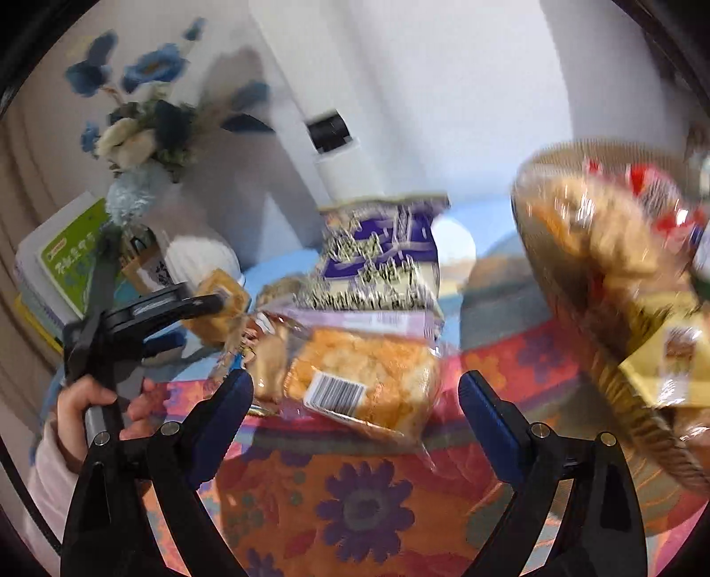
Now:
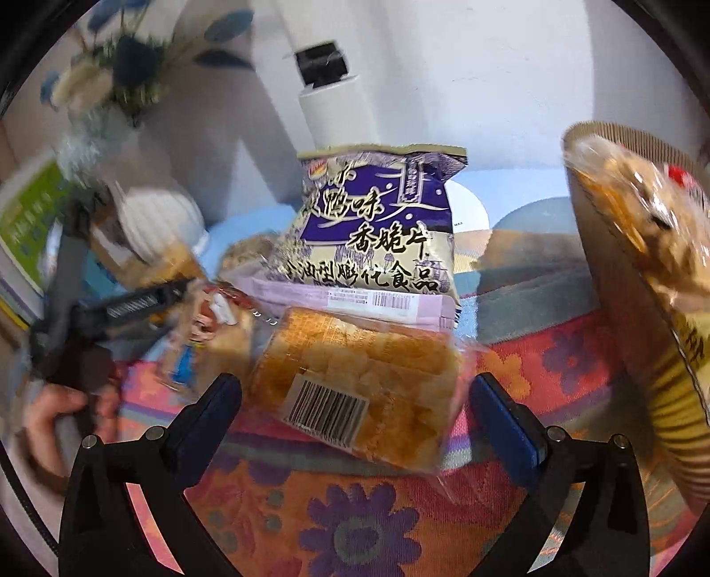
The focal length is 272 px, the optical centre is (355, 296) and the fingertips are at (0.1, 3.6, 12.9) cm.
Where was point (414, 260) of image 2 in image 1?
[406, 286]
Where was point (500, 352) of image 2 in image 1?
[479, 354]
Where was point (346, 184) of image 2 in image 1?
[353, 231]
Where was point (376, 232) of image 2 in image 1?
[377, 267]
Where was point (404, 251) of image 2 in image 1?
[397, 280]
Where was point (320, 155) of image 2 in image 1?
[333, 208]
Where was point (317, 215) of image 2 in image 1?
[332, 257]
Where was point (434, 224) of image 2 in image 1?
[420, 257]
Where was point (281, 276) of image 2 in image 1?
[308, 307]
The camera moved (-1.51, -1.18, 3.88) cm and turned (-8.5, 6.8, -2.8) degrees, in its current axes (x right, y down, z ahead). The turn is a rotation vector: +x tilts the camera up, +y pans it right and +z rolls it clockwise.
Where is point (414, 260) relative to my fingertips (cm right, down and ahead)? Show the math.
Same point in image 1: (406, 286)
Lens distortion: small
With the camera's turn undone = (406, 286) rotated by (8.5, -6.8, 2.8) degrees = (375, 247)
Shift in x = 375 − 414 = -39 px
Pixels from centre = 375 − 355 = 20 px
Depth = (focal length × move right − pixels from centre × move ahead) ÷ shift = (272 × (-1.51) − 20 × 3.88) ÷ (-39) = (-410.72 − 77.6) ÷ (-39) = -488.32 ÷ (-39) = 12.5 cm
Right of the camera = (x − centre x) × depth ÷ focal length = (414 − 355) × 12.5 ÷ 272 = 2.7 cm
Down from the camera = (y − centre y) × depth ÷ focal length = (260 − 296) × 12.5 ÷ 272 = -1.7 cm
Offset = (right, down, depth) − fingertips = (2.7, -1.7, 12.5) − (0.1, 3.6, 12.9) = (2.6, -5.3, -0.4) cm
If I closed now, would that point be between the fingertips? no
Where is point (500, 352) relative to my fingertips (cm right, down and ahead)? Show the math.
Same point in image 1: (479, 354)
Lens distortion: significant, but it mostly cancels in the depth
With the camera's turn undone = (479, 354) rotated by (8.5, -6.8, 2.8) degrees = (438, 316)
Shift in x = 438 − 500 = -62 px
Pixels from centre = 438 − 355 = 83 px
Depth = (focal length × move right − pixels from centre × move ahead) ÷ shift = (272 × (-1.51) − 83 × 3.88) ÷ (-62) = (-410.72 − 322.04) ÷ (-62) = -732.76 ÷ (-62) = 11.8 cm
Right of the camera ≈ 7.1 cm
Down from the camera ≈ 2.8 cm
Offset = (right, down, depth) − fingertips = (7.1, 2.8, 11.8) − (0.1, 3.6, 12.9) = (7.0, -0.8, -1.1) cm
If I closed now, would that point be between the fingertips? no
